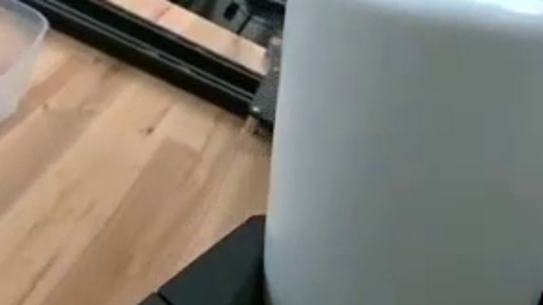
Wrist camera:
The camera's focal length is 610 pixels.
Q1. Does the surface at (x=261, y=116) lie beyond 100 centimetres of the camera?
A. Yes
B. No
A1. B. No

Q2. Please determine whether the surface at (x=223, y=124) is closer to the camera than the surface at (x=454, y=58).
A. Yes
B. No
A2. B. No

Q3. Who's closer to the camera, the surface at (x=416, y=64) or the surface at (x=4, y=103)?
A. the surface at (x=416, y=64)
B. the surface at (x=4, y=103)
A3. A. the surface at (x=416, y=64)

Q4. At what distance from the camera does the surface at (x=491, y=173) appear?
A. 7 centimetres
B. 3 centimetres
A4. A. 7 centimetres

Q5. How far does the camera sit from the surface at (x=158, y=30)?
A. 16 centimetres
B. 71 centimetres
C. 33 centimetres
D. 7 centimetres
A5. B. 71 centimetres

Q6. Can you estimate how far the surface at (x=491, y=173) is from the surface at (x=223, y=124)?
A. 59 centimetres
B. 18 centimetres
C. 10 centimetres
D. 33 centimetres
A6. A. 59 centimetres

